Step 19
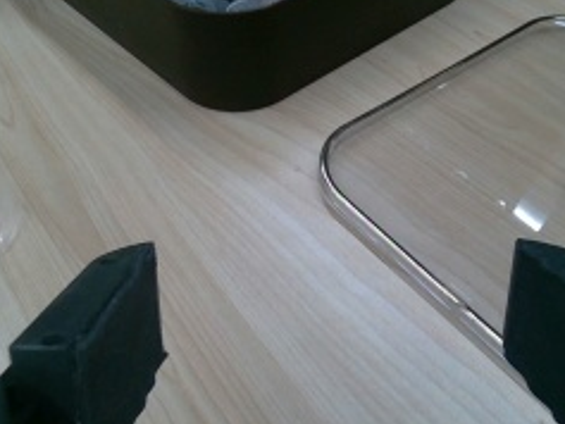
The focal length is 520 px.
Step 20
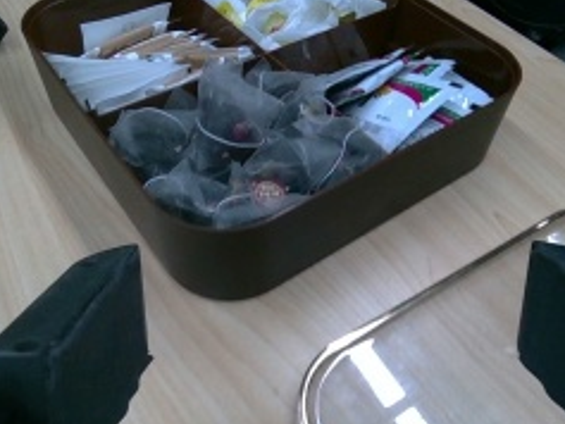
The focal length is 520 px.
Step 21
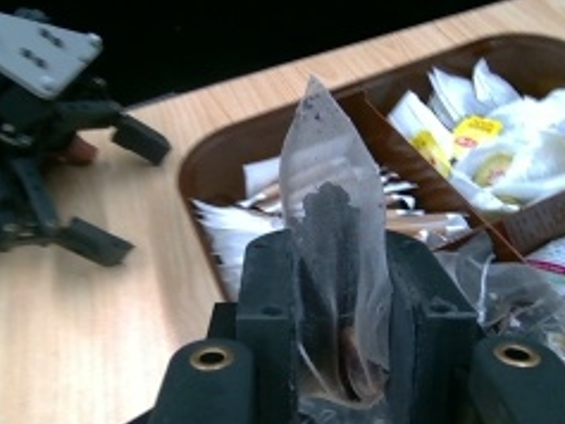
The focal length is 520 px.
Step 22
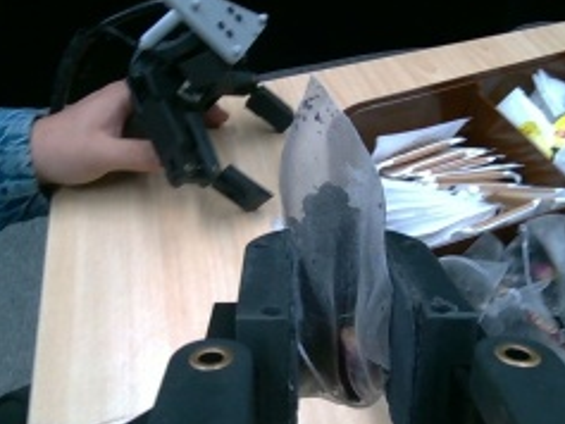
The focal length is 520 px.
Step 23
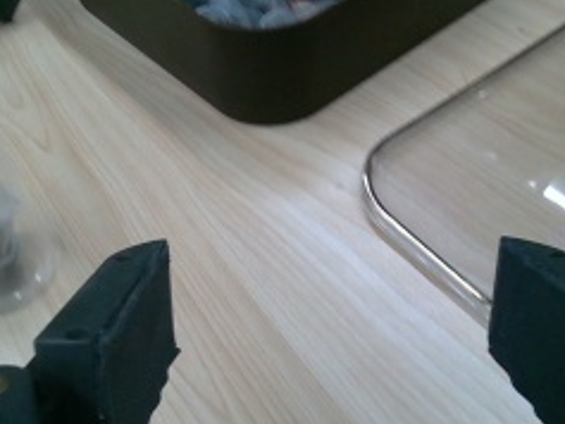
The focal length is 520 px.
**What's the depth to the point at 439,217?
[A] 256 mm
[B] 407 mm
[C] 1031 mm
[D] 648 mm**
A

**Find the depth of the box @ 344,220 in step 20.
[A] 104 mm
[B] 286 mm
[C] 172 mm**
B

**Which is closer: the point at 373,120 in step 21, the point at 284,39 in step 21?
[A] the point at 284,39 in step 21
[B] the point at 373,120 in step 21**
B

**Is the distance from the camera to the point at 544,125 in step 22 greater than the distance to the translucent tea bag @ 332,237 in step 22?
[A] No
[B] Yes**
B

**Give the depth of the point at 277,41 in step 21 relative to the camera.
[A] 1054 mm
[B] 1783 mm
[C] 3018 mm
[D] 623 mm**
A

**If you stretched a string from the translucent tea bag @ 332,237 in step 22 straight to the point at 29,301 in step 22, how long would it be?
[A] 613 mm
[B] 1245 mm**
B

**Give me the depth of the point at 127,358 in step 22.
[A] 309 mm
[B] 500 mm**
A

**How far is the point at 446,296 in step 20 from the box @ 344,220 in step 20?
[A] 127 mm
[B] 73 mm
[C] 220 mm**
B

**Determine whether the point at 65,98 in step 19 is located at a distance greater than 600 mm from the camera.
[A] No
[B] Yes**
A

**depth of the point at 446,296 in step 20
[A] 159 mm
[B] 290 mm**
B

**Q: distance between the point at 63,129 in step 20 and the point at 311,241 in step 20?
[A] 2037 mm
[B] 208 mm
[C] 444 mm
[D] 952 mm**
B

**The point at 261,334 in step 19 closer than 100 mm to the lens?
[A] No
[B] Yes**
A

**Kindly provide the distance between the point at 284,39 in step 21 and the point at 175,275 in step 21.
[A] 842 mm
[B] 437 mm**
A

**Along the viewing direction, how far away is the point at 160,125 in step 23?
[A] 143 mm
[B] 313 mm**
B

